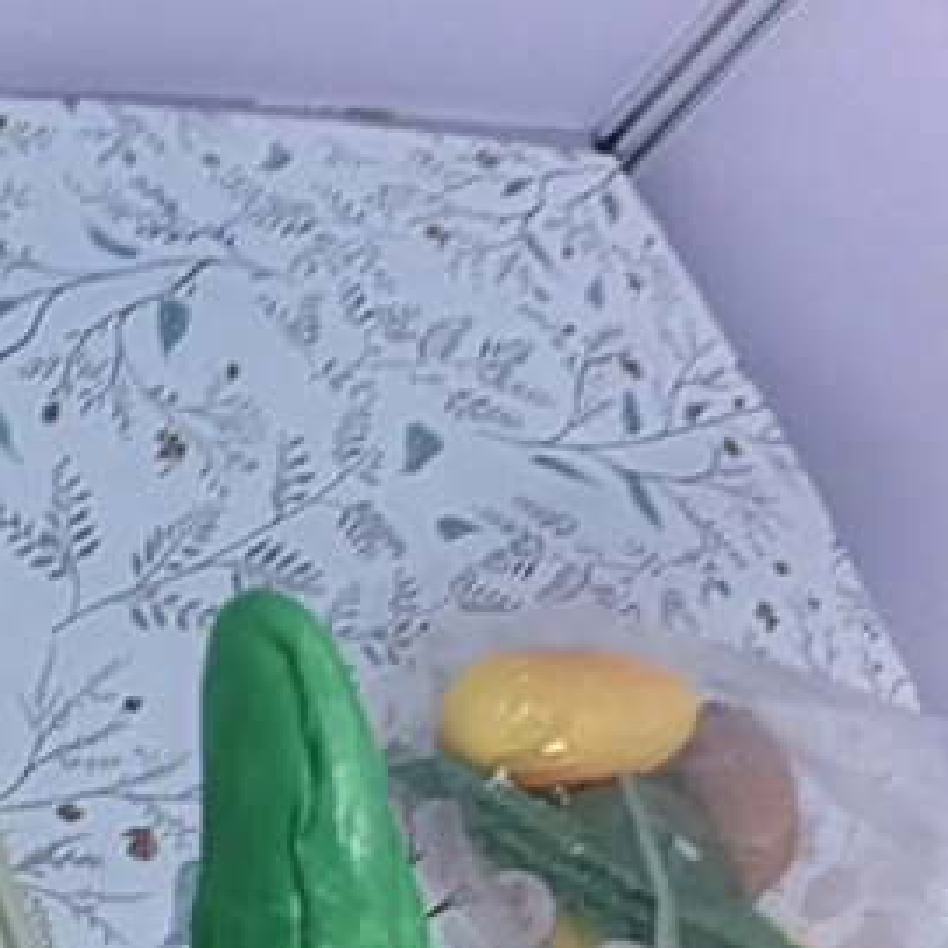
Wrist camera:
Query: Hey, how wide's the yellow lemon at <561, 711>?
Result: 1.9 inches
